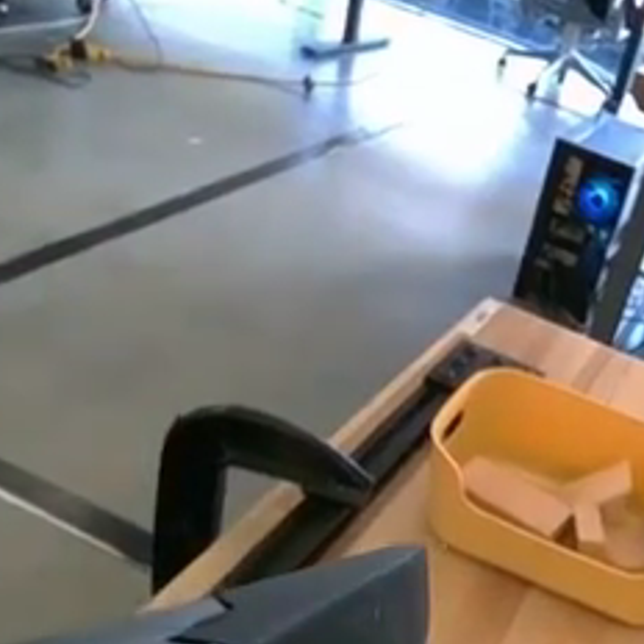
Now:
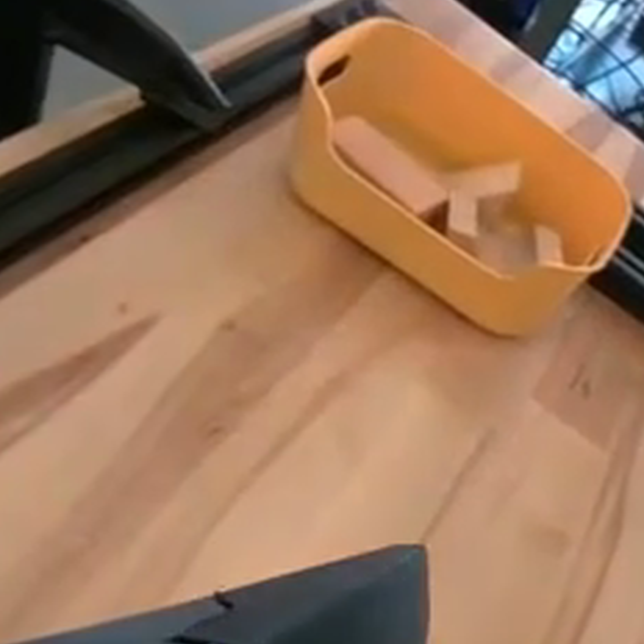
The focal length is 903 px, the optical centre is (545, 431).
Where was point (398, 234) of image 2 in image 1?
[535, 558]
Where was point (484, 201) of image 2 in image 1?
[604, 505]
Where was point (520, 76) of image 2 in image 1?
[607, 371]
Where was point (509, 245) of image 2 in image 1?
[635, 538]
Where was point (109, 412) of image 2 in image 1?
out of view
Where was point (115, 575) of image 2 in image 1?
out of view
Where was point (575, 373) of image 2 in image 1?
out of view
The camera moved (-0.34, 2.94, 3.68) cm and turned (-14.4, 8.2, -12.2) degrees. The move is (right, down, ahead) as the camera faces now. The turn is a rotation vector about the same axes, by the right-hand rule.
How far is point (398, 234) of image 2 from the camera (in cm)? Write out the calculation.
Match in image 1: (535, 558)
Lens distortion: small
Without the rotation = (535, 558) rotated by (14.4, -8.2, 12.2) degrees = (402, 312)
Disparity in y = 312 - 234 = 78 px
Pixels from centre = 312 - 431 = -119 px
Depth = (focal length × move down - pixels from centre × move ahead) / disparity = (903 × 2.94 - (-119) × 3.68) / 78 = (2654.82 - (-437.92)) / 78 = 3092.74 / 78 = 39.7 cm
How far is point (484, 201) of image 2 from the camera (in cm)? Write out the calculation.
Match in image 1: (604, 505)
Lens distortion: small
Without the rotation = (604, 505) rotated by (14.4, -8.2, 12.2) degrees = (482, 275)
Disparity in y = 275 - 201 = 74 px
Pixels from centre = 275 - 431 = -156 px
Depth = (focal length × move down - pixels from centre × move ahead) / disparity = (903 × 2.94 - (-156) × 3.68) / 74 = (2654.82 - (-574.08)) / 74 = 3228.9 / 74 = 43.6 cm
